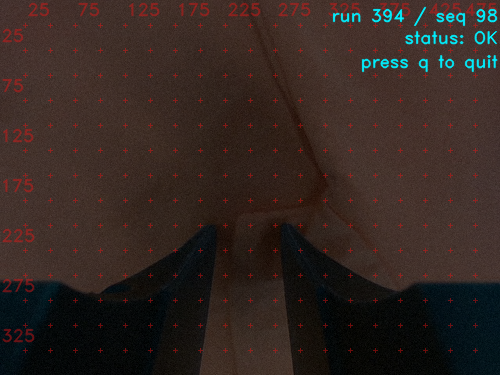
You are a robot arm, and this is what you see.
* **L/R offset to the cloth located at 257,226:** Right: 0.5 centimetres.
